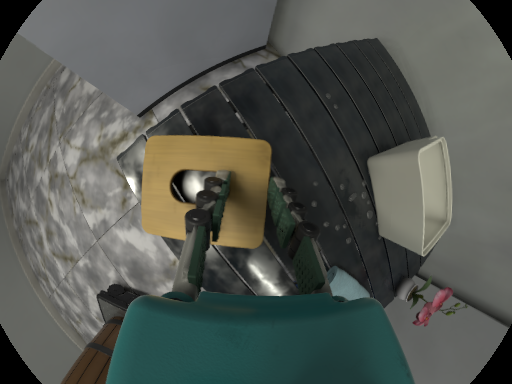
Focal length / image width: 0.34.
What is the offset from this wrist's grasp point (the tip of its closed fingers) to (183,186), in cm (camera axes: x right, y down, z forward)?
(-8.2, -0.8, 4.7)

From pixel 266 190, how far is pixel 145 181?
13.2 cm

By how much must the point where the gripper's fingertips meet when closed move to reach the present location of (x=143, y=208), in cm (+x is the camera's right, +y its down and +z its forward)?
(-12.0, 1.7, 1.5)

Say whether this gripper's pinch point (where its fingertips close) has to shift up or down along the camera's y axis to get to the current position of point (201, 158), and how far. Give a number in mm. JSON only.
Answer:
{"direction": "up", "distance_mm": 35}

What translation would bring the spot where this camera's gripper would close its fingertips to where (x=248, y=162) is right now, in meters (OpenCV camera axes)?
(-0.002, -0.030, 0.016)

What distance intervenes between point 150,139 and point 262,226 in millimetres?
153

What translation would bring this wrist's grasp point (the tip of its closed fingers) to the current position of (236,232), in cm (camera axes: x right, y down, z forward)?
(-1.4, 3.9, 2.0)

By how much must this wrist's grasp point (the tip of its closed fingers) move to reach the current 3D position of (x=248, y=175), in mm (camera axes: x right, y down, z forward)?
(-2, -17, 17)

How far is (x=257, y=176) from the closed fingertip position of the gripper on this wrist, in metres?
0.025

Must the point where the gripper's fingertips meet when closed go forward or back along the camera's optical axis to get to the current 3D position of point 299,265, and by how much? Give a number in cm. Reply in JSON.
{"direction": "back", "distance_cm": 6.0}

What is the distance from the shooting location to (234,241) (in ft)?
0.559

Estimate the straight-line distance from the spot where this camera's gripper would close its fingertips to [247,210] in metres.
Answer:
0.025

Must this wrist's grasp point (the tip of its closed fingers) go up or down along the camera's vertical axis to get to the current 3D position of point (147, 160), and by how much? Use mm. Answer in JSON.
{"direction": "up", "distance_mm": 36}

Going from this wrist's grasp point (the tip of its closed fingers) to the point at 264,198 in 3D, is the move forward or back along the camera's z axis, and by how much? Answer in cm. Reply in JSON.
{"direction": "forward", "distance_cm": 1.9}

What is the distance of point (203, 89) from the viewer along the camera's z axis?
1.906 ft

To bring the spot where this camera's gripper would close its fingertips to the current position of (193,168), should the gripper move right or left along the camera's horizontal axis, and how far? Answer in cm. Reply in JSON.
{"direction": "left", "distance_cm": 5.7}

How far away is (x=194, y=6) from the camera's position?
0.238 m

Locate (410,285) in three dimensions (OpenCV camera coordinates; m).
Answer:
(0.342, 0.207, 0.234)

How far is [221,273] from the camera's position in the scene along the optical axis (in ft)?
0.695

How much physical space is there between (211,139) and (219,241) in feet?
0.338
